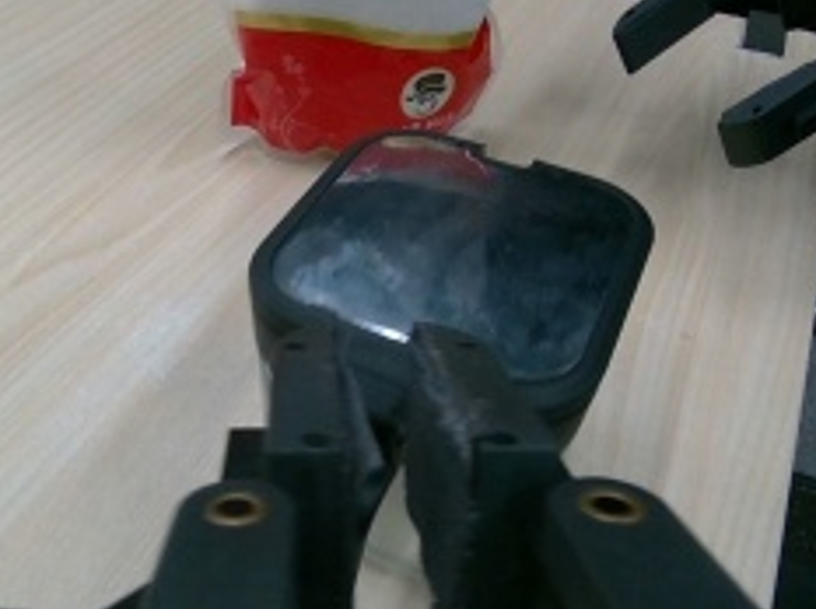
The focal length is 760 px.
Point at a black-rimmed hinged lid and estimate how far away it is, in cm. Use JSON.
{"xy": [457, 239], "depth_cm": 15.7}
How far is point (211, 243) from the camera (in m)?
0.29
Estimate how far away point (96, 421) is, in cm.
23.5
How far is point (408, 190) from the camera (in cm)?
16.7
